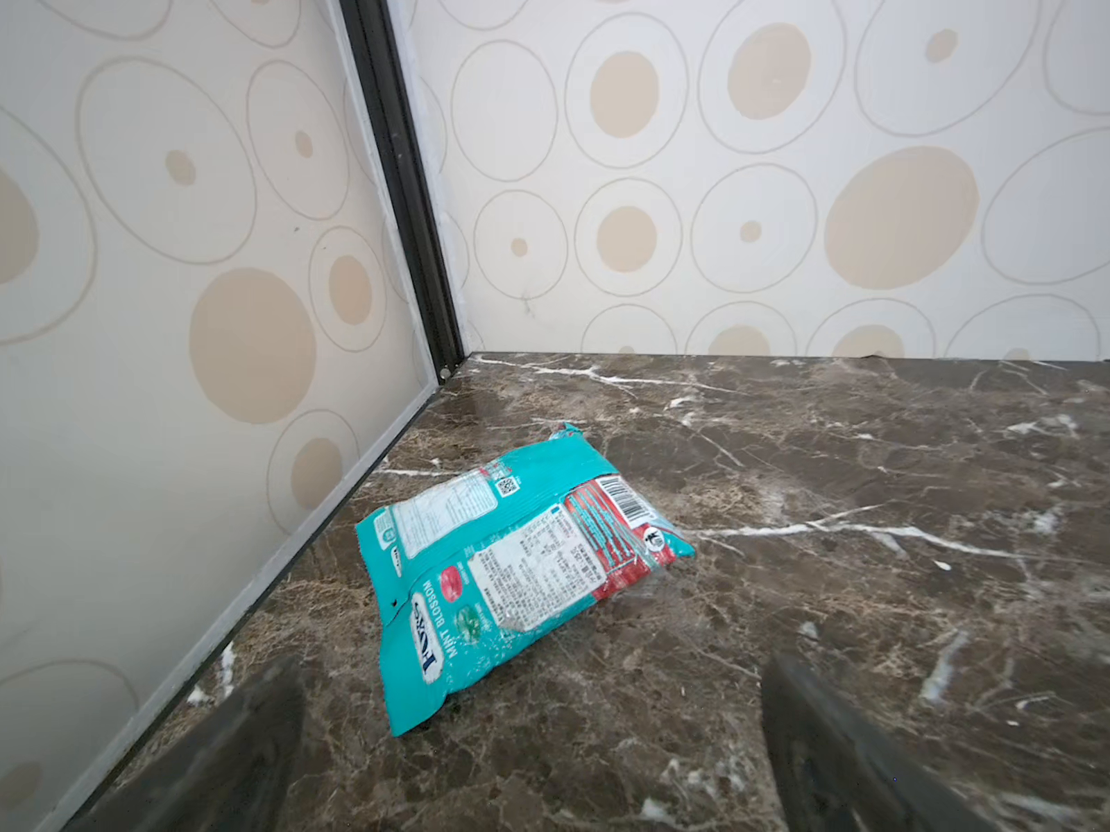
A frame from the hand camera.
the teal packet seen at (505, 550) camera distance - 25.1 cm
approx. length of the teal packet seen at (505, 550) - 15.1 cm
